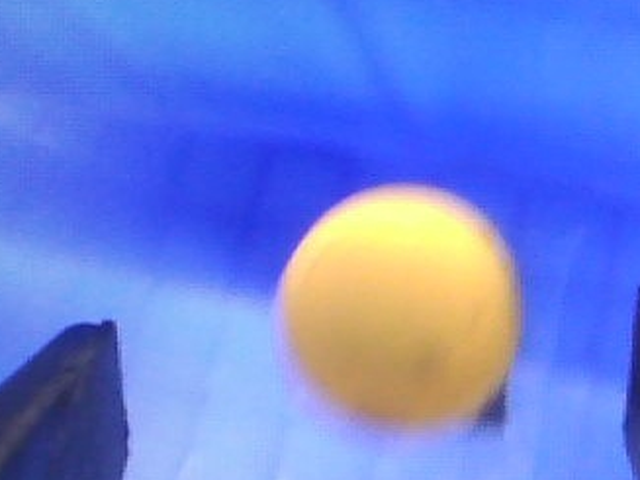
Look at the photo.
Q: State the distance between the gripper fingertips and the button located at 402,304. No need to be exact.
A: 2 centimetres.
